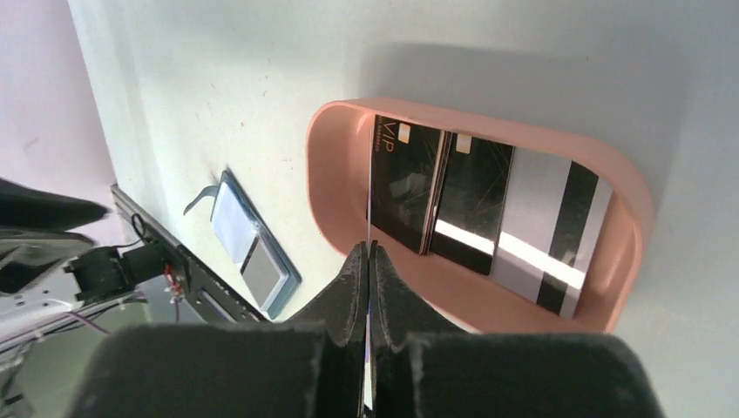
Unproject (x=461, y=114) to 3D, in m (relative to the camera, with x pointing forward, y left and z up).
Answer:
(0.202, -0.048, 0.051)

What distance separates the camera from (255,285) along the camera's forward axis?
440 millimetres

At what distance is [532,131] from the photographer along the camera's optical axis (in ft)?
0.56

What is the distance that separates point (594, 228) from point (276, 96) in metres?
0.26

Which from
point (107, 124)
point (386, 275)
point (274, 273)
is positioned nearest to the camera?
point (386, 275)

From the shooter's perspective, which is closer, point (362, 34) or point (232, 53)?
point (362, 34)

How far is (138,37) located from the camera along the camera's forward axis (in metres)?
0.50

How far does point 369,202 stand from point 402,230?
0.03 metres

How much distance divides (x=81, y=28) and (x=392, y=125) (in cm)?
74.0

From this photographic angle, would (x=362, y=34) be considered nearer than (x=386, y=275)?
No

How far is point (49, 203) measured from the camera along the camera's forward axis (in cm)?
23.7

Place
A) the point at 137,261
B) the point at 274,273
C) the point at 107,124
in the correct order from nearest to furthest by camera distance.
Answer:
the point at 274,273
the point at 137,261
the point at 107,124

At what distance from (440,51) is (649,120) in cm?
10.7

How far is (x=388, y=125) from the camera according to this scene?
0.776 ft

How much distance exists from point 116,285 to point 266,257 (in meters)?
0.39

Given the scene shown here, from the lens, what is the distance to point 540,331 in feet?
0.64

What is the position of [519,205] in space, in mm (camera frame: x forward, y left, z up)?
(197, -77, 2)

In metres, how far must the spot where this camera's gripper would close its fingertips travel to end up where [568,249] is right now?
0.10

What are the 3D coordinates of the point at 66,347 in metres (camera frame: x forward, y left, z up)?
(0.894, 0.736, -0.332)

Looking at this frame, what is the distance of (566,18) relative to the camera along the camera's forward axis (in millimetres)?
162

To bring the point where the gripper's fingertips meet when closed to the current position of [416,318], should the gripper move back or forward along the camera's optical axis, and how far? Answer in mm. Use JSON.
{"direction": "back", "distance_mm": 72}

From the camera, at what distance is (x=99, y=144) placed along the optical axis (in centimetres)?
82.4

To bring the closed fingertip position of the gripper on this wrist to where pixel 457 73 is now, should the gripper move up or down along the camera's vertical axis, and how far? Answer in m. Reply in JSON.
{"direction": "up", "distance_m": 0.091}

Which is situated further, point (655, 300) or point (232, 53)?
point (232, 53)

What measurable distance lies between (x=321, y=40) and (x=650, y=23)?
0.20m

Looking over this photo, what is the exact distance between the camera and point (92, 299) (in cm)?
58.4

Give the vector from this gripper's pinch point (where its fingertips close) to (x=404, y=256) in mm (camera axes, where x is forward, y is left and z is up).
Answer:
(101, -23, -15)
